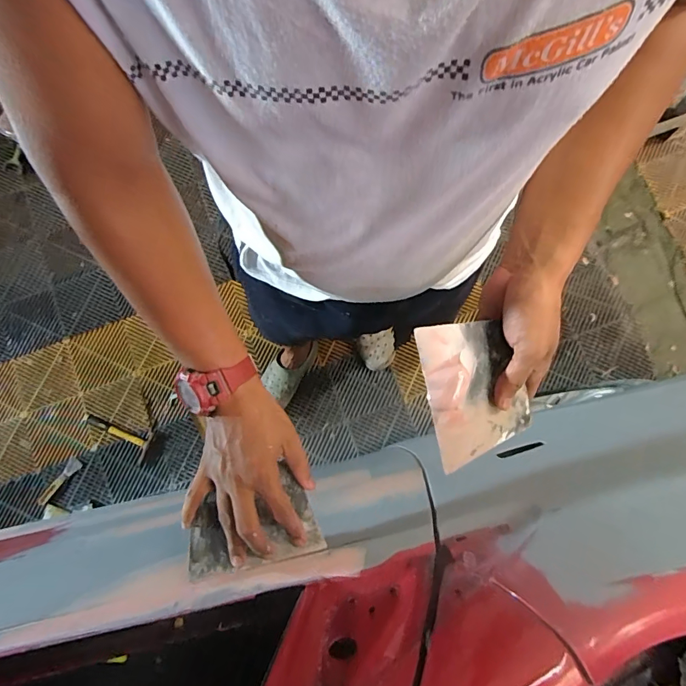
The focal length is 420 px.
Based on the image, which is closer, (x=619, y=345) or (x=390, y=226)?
(x=390, y=226)

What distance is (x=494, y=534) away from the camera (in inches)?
17.57

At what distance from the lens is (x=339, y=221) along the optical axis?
0.34m

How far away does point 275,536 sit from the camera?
1.502 ft

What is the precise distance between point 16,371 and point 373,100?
169.3 cm

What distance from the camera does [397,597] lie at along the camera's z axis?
0.41 m

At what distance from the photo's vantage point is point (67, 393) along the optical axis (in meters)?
1.46

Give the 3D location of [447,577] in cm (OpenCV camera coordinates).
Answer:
(10.2, 22.8, 41.0)

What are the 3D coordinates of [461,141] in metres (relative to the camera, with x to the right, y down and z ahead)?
(0.075, -0.127, 0.268)

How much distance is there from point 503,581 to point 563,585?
0.161 feet

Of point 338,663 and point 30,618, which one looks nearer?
point 338,663

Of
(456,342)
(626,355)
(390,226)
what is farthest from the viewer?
(626,355)

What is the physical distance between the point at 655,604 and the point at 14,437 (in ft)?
5.68

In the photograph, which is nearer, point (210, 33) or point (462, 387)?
point (210, 33)

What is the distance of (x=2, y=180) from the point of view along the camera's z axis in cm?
160.1

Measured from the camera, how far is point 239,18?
7.78 inches

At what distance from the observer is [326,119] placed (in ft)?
0.83

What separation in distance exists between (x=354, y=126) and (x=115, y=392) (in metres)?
1.45

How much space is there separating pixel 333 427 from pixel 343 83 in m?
1.25

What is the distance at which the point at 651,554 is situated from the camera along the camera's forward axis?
38.5 centimetres

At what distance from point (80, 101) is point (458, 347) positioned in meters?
0.33

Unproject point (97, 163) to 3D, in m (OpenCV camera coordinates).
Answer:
(-0.166, -0.121, 0.289)

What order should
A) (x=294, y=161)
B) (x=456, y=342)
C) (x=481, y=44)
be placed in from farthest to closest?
(x=456, y=342), (x=294, y=161), (x=481, y=44)
